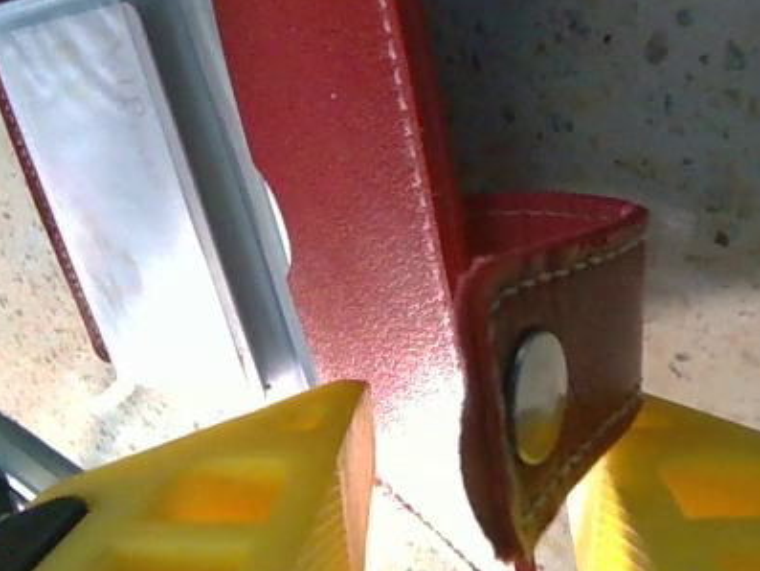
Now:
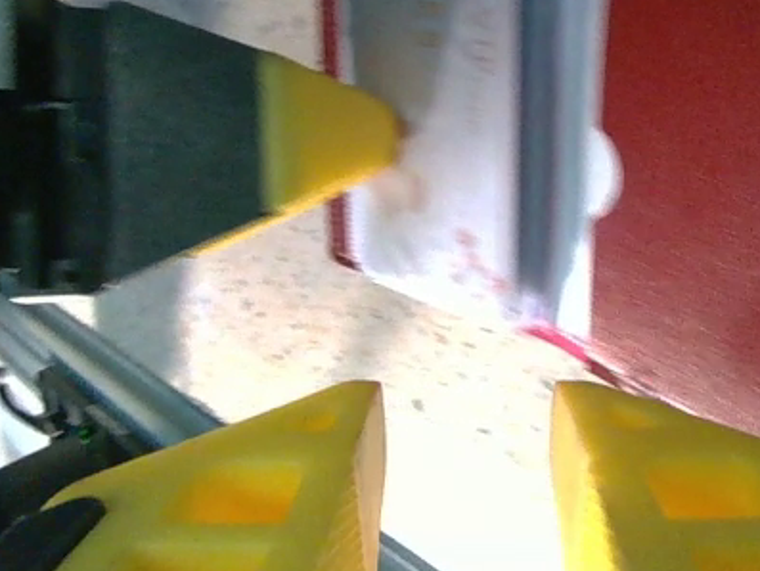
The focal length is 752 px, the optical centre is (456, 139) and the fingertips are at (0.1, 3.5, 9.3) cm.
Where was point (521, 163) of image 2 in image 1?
[206, 209]
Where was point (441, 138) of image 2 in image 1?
[132, 203]
